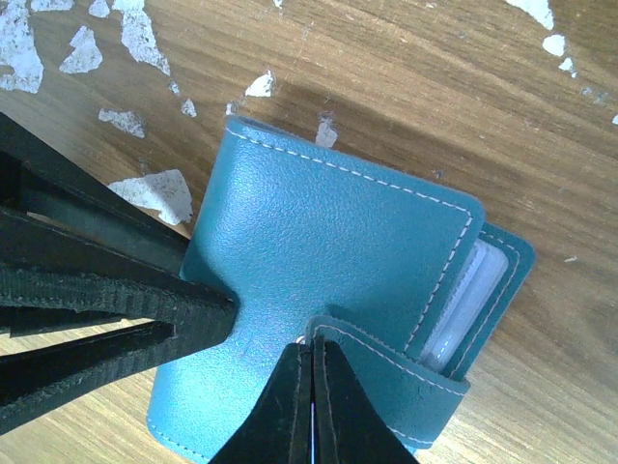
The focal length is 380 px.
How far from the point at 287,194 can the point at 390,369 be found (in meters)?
0.051

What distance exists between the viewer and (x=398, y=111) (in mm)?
100

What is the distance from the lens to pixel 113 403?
0.150 metres

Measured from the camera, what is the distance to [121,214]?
0.101 m

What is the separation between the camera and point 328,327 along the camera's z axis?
9.6cm

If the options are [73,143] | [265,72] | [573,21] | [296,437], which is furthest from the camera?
[73,143]

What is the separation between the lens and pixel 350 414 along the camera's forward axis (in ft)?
0.197

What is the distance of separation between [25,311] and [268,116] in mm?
91

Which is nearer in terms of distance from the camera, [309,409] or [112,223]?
[309,409]

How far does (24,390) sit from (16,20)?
0.123 meters

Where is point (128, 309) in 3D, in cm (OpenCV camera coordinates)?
(-4.2, 1.8, 8.7)

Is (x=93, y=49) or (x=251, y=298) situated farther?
(x=93, y=49)

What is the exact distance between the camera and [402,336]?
0.308 ft

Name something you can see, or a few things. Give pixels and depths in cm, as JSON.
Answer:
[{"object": "dusty-blue stitched leather card holder", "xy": [328, 232], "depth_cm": 9.1}, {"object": "worn wooden bench", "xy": [406, 87], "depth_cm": 9.8}]

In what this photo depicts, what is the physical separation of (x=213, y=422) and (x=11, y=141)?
9.4 cm

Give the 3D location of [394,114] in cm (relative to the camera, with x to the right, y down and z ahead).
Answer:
(2.2, -3.2, 10.0)

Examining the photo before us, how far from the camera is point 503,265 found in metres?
0.090

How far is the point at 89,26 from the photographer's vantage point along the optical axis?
0.122 m
